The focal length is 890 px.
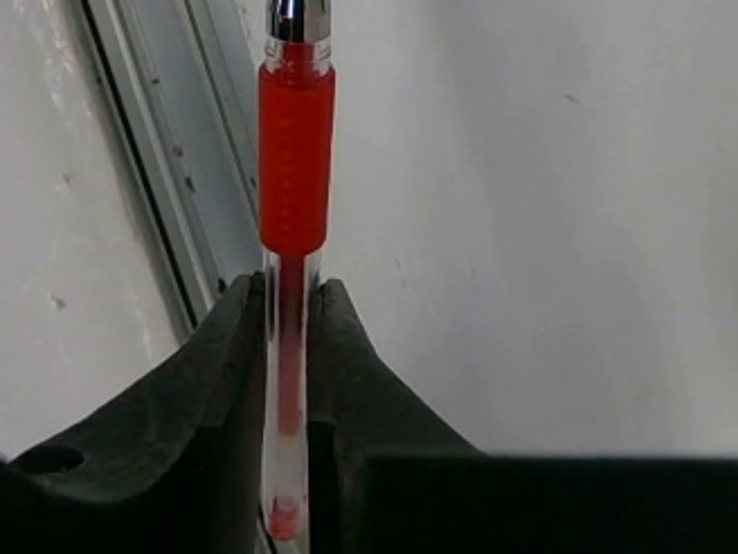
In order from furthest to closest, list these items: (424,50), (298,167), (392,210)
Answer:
(392,210), (424,50), (298,167)

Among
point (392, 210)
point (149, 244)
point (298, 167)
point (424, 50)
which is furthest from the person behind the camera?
point (149, 244)

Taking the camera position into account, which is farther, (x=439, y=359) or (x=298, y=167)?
(x=439, y=359)

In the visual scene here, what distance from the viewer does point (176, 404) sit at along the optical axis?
92 mm

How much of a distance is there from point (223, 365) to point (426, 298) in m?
0.246

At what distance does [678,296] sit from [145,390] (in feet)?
0.878

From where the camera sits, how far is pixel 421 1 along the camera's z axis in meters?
0.308

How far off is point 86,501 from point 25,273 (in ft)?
1.154

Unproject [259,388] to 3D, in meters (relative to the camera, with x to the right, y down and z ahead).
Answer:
(-0.013, 0.013, 0.106)

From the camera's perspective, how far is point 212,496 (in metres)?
0.064

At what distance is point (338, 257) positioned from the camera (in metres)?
0.347

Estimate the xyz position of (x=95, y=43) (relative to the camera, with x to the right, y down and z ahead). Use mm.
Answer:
(-113, -96, 351)

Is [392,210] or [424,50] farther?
[392,210]

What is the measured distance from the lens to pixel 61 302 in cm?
37.0

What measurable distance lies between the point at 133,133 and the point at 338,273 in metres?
0.104

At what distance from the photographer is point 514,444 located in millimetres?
359

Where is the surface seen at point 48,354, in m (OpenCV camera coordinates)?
(-0.139, 0.033, 0.380)

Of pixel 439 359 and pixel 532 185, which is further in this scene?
pixel 439 359

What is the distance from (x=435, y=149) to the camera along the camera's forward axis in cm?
32.5

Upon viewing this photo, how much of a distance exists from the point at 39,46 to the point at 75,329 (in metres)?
0.119

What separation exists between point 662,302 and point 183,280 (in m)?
0.193

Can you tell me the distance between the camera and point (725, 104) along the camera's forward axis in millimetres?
301

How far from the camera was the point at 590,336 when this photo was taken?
1.108 ft
